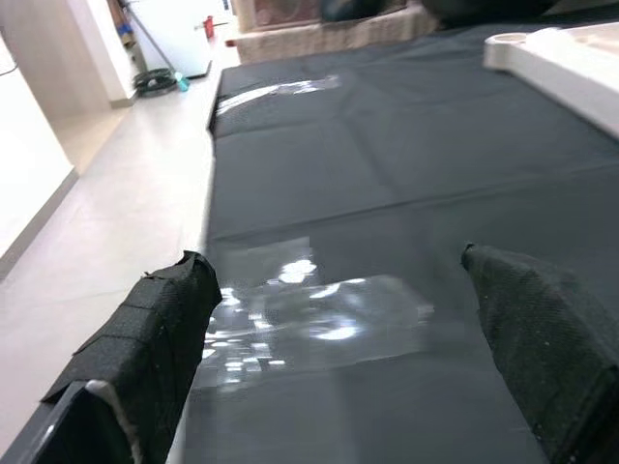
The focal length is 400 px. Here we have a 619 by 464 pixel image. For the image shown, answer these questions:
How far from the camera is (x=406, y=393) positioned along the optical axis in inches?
7.57

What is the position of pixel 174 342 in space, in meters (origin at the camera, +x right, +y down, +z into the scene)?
(-0.026, 0.020, 0.076)

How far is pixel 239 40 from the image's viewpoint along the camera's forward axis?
1115 millimetres

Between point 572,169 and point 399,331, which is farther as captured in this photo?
point 572,169

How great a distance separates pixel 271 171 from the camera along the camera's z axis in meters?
0.40

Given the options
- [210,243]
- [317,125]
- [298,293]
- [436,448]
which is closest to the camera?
[436,448]

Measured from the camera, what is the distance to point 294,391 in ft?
0.66

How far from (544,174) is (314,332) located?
0.24 meters

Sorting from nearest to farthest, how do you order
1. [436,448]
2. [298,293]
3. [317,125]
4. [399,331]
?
[436,448] < [399,331] < [298,293] < [317,125]

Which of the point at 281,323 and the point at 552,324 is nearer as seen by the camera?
the point at 552,324

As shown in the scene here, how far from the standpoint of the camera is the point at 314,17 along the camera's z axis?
1.14m

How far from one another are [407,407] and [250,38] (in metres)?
1.15

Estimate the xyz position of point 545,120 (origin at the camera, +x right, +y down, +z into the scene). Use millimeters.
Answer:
(244, -120, 415)

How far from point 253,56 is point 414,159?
0.92 meters

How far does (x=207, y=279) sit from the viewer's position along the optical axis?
3.81 inches

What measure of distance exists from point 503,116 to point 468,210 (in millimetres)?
192

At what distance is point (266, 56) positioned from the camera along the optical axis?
1.15 metres

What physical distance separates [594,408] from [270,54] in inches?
48.32

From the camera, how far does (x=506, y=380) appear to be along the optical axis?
8.5 centimetres

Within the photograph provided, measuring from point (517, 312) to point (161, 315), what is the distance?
0.227ft

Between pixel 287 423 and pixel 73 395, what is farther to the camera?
pixel 287 423

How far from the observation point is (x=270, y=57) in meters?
1.15

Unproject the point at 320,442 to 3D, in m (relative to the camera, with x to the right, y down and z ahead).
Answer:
(0.004, 0.092, 0.178)
